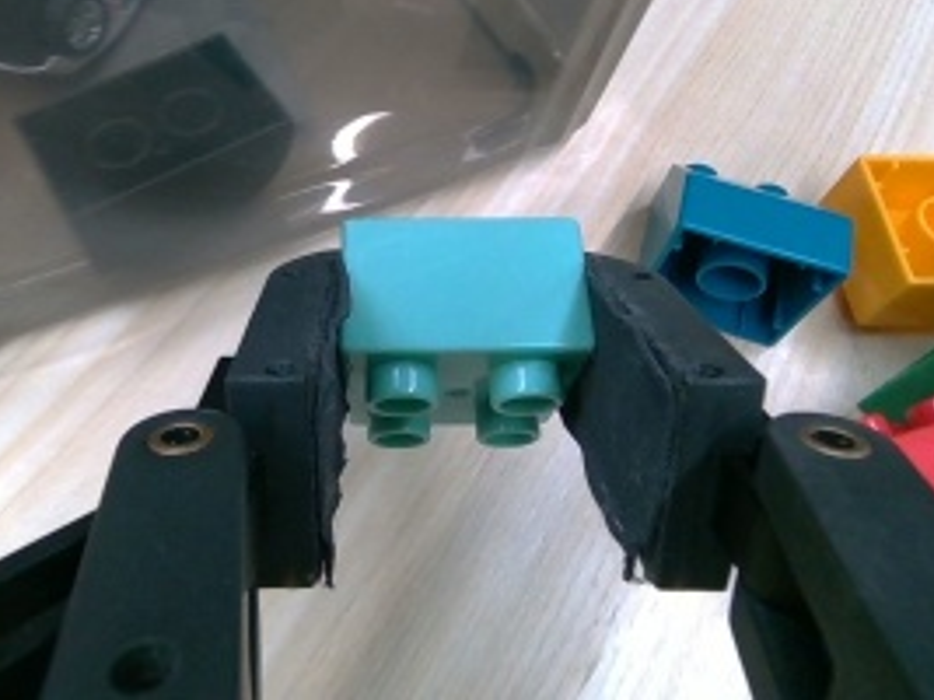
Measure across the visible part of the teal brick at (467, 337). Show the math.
Actual size: about 2.8 cm
Endpoints: (467, 218), (467, 418)
Size in pixels = 418 - 218 = 200 px
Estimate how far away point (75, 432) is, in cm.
15.1
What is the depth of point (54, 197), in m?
0.175
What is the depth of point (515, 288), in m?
0.098
